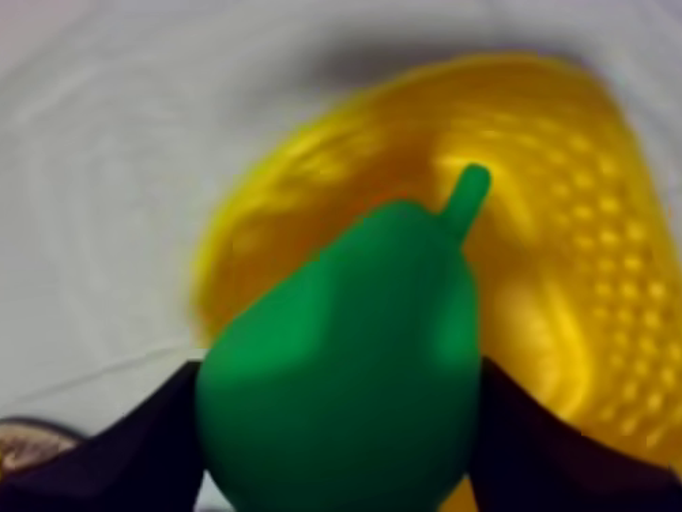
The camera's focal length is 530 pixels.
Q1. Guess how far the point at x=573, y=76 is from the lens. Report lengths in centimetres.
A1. About 17.1 cm

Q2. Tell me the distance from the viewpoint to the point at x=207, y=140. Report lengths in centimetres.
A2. About 30.8 cm

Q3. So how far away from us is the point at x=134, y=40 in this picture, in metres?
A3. About 0.312 m

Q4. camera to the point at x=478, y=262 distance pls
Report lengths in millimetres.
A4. About 283 mm

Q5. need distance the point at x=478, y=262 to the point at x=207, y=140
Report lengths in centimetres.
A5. About 17.3 cm

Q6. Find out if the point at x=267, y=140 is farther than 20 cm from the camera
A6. Yes

